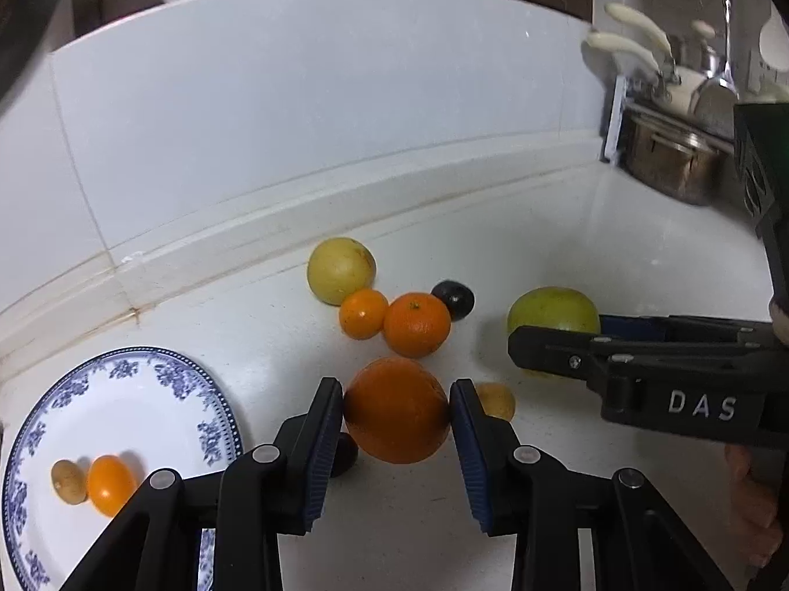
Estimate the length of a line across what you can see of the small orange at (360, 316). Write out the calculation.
Real size: about 3.3 cm
Edges: (354, 338), (369, 288)
Size in pixels = sqrt((369 - 354)^2 + (338 - 288)^2) = 52 px
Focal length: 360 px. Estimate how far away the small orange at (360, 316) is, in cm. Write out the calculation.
Distance from the camera = focal length * real size / size in pixels = 360 * 3.3 / 52 = 22.8 cm
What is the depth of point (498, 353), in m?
0.224
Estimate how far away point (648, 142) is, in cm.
41.6
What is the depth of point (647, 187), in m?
0.457
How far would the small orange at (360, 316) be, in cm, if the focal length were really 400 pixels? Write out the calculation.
Distance from the camera = focal length * real size / size in pixels = 400 * 3.3 / 52 = 25.4 cm
